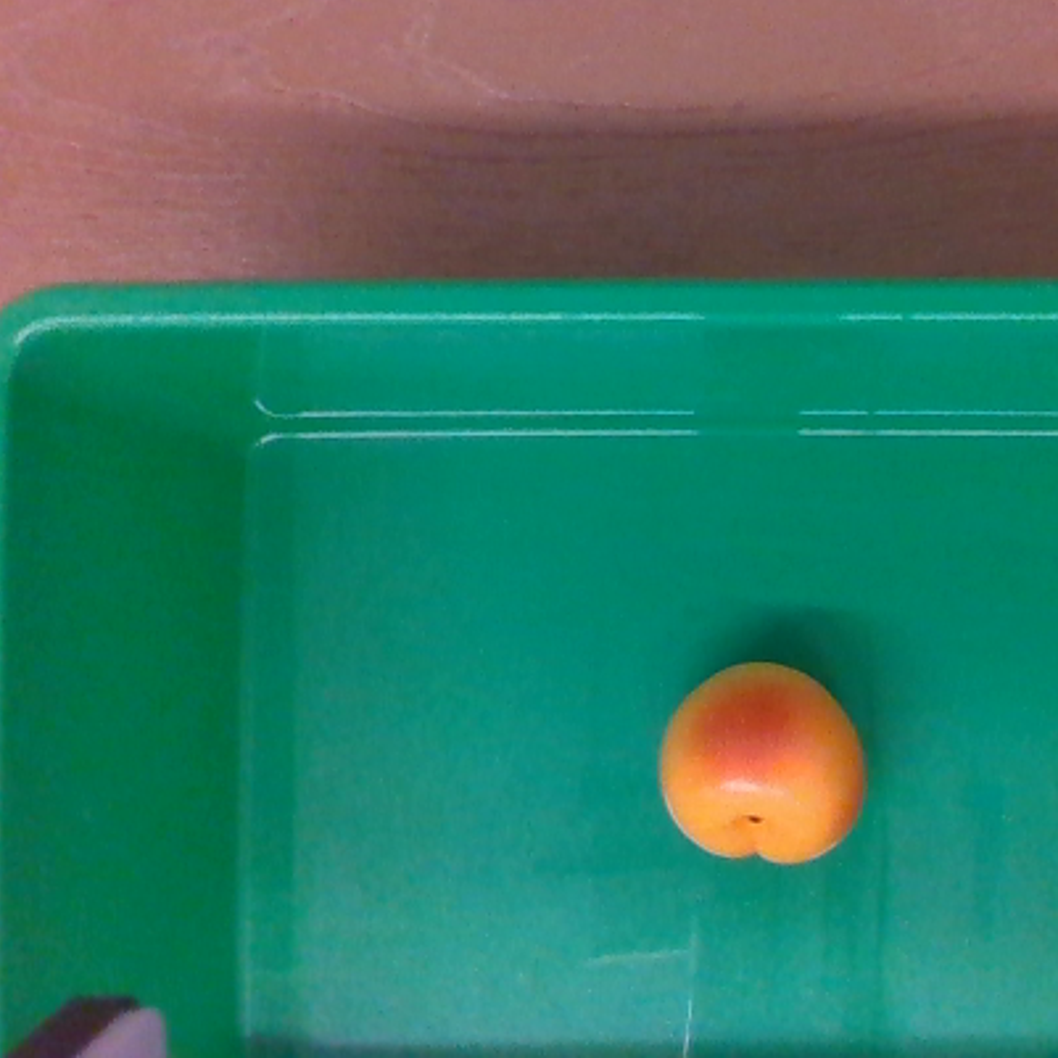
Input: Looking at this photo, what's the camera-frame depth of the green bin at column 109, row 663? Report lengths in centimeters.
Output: 44.9 centimeters
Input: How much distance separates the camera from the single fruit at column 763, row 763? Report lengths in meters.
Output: 0.464 meters
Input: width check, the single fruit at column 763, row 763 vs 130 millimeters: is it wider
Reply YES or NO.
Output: NO
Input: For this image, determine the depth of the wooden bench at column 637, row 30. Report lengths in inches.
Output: 20.9 inches
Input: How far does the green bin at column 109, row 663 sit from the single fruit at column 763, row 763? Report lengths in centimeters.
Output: 18.5 centimeters
